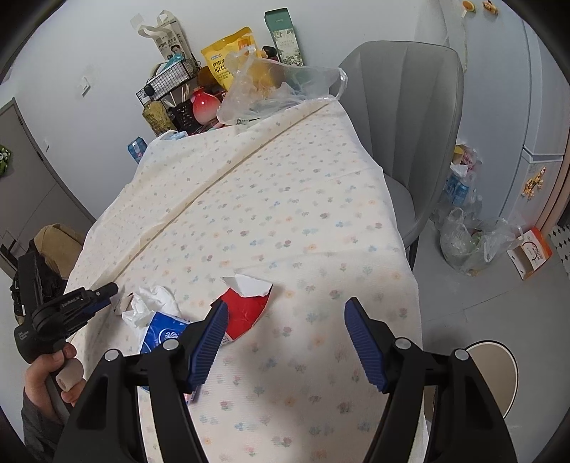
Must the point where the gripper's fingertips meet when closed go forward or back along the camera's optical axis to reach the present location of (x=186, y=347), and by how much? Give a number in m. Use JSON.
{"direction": "back", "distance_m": 0.058}

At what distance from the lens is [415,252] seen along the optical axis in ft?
2.48

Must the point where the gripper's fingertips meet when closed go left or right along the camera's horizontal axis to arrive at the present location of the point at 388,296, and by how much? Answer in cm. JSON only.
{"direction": "right", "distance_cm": 7.9}

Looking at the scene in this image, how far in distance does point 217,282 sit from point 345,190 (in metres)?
0.17

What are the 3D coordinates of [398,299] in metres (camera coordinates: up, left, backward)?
(-0.042, -0.087, -0.148)

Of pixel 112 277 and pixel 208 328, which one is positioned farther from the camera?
pixel 112 277

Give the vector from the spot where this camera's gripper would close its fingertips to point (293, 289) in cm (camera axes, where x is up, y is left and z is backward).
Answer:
(-0.1, -0.6, -5.3)

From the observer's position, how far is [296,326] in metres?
0.16

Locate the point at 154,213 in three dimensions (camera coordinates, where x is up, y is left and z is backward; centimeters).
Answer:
(5.7, 24.0, -35.1)

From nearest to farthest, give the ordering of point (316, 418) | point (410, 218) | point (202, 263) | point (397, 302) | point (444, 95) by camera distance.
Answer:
point (316, 418) < point (397, 302) < point (202, 263) < point (444, 95) < point (410, 218)

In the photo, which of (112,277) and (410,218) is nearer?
(112,277)

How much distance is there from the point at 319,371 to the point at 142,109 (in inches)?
48.49

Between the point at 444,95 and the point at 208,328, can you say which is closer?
the point at 208,328

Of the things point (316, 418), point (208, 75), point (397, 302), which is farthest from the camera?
point (208, 75)

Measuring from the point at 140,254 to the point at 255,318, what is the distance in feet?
0.78

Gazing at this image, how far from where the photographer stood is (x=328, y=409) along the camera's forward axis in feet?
0.38

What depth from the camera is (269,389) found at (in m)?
0.14

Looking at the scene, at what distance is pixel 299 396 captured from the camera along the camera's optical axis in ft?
0.41

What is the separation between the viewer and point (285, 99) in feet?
1.19

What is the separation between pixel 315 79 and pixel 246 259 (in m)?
0.42

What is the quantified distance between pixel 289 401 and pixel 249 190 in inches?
10.03

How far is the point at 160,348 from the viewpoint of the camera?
65 millimetres

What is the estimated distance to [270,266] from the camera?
204mm

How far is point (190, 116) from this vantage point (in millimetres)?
694

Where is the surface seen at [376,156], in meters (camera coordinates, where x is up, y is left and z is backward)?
(0.306, -0.318, -0.674)

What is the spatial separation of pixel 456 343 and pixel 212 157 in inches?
40.52

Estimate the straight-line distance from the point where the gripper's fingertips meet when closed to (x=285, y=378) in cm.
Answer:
6.1
